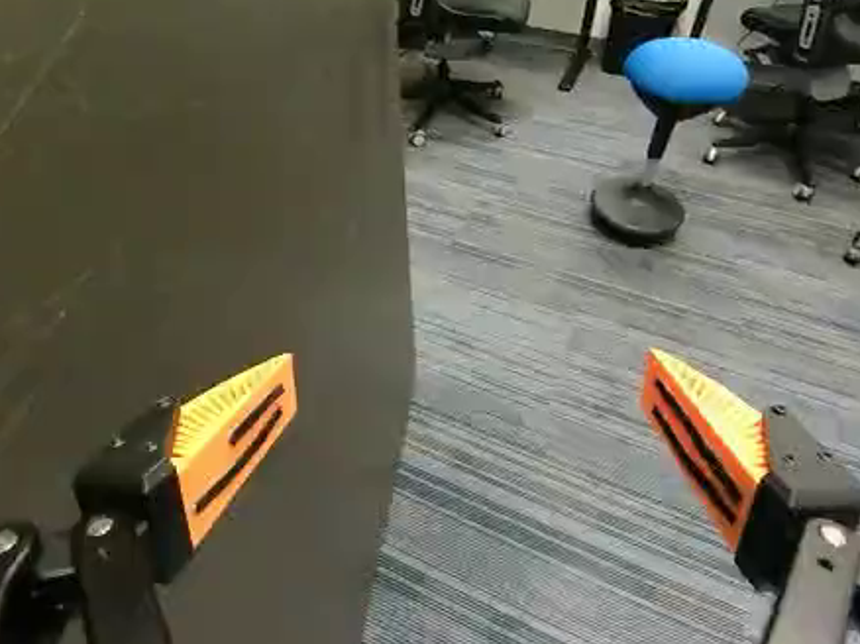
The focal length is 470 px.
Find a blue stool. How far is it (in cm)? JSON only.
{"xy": [682, 79], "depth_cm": 122.3}
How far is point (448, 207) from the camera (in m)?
1.735
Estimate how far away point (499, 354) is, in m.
1.277
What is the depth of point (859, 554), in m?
0.099
